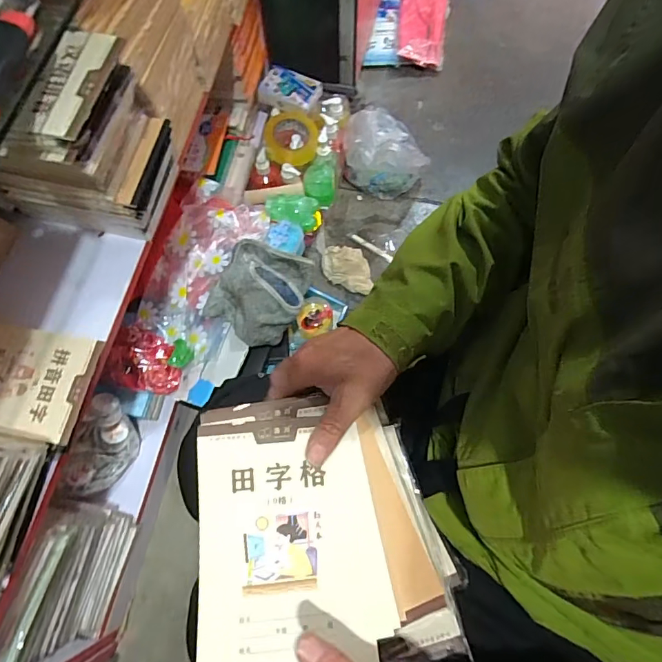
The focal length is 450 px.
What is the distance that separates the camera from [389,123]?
0.996 metres

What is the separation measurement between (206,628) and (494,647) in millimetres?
259

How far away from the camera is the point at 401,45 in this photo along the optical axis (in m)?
1.216

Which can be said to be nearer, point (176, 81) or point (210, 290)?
point (176, 81)

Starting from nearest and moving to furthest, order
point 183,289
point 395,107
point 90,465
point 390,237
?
point 90,465
point 183,289
point 390,237
point 395,107

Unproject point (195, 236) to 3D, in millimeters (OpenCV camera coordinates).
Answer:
(-269, -187, 880)

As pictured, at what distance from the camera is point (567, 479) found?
0.235 m

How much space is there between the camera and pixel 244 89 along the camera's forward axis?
36.97 inches

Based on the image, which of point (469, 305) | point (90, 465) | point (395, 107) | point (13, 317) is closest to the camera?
point (469, 305)

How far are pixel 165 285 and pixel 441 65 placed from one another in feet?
3.125

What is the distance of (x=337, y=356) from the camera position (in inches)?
15.36

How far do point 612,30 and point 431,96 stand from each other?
41.29 inches

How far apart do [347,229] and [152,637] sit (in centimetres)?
90.7

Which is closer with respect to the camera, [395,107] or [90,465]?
[90,465]

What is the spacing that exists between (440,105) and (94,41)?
96.0cm

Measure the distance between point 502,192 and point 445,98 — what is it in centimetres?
92.7

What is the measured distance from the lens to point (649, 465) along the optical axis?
8.07 inches

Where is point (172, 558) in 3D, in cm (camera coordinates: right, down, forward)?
(-29.4, 42.2, 83.2)

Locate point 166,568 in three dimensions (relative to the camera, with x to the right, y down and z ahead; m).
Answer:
(-0.302, 0.435, 0.823)

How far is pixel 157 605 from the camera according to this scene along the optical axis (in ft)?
2.656

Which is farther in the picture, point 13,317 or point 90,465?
point 90,465

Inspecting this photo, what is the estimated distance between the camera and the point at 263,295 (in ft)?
2.442

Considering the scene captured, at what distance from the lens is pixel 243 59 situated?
0.884 metres
